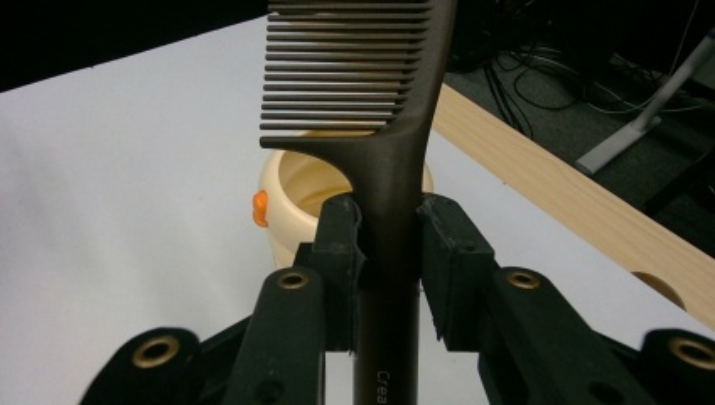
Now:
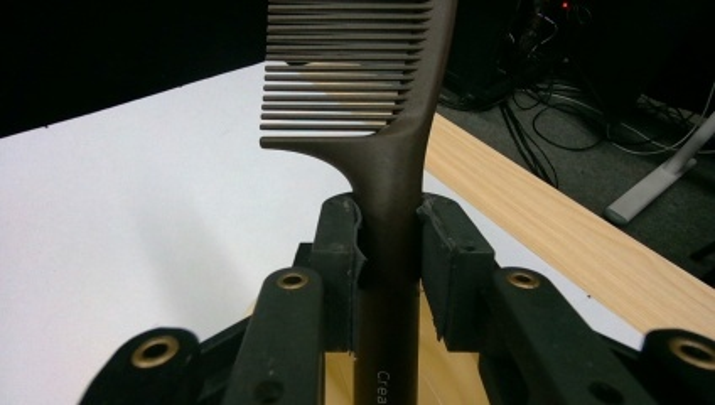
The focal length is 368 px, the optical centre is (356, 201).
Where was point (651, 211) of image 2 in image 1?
[616, 165]
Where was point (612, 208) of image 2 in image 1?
[580, 162]
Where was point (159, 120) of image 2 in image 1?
[182, 63]
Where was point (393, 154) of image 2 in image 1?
moved
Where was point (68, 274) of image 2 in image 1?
[132, 168]
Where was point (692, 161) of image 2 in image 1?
[656, 119]
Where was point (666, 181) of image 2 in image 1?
[632, 137]
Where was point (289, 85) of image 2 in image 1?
moved
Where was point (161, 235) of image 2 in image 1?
[195, 144]
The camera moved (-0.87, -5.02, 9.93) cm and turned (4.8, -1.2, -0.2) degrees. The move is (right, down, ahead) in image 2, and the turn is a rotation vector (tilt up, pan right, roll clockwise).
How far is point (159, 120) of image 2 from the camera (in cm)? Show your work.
In image 1: (182, 63)
Lens distortion: small
Without the rotation = (182, 63) rotated by (-4.8, 1.2, 0.2) degrees = (196, 98)
Shift in x = 196 - 159 = 37 px
Pixels from centre = 196 - 356 = -160 px
Depth = (focal length × move right - pixels from centre × move ahead) / shift = (368 × (-0.87) - (-160) × 9.93) / 37 = (-320.16 - (-1588.8)) / 37 = 1268.64 / 37 = 34.3 cm
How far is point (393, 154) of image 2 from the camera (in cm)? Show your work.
In image 1: it moved, so can't triangulate
Estimated depth ≈ 8.6 cm
